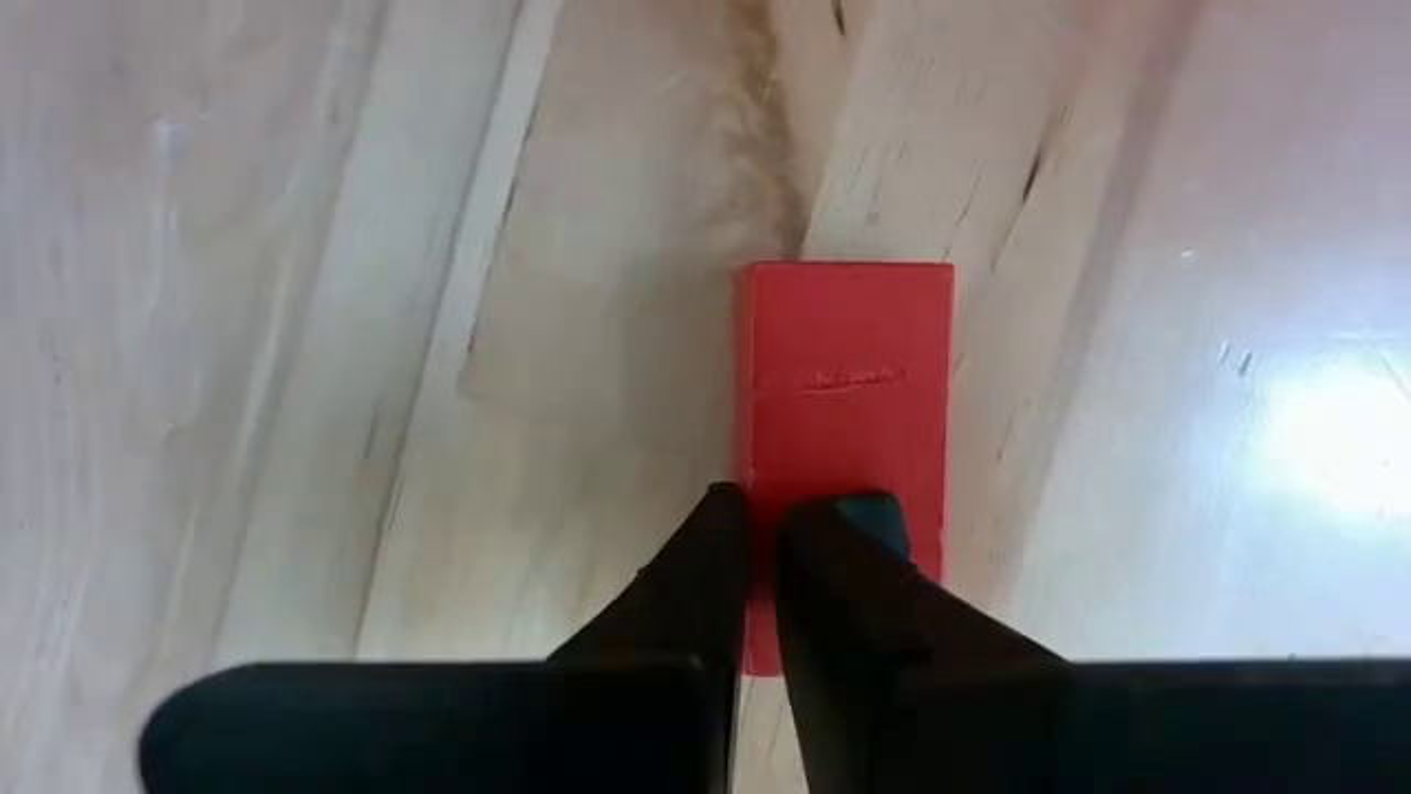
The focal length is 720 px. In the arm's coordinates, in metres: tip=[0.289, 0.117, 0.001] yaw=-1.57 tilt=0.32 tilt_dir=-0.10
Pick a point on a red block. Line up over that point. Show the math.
Red block: pixel (841, 320)
Spot straight below the gripper: (766, 510)
Gap right in the image ≈ 0.008 m
Gap up in the image ≈ 0.030 m
Image right, in the arm's axes = (cos(yaw), sin(yaw)) = (cos(-1.57), sin(-1.57)) = (0.001, -1.000)
Image up, in the arm's axes = (-sin(yaw), cos(yaw)) = (1.000, 0.001)
Move = gap right × image right + gap up × image up = 0.008 × (0.001, -1.000) + 0.030 × (1.000, 0.001) = (0.030, -0.008) m
Goal = tip + move = (0.289, 0.117) + (0.030, -0.008) = (0.319, 0.109) m
Length of the move = √(0.030² + (-0.008)²) = 0.031 m
Already lined up (within 0.02 m)? 0.031 ≥ 0.02, so no
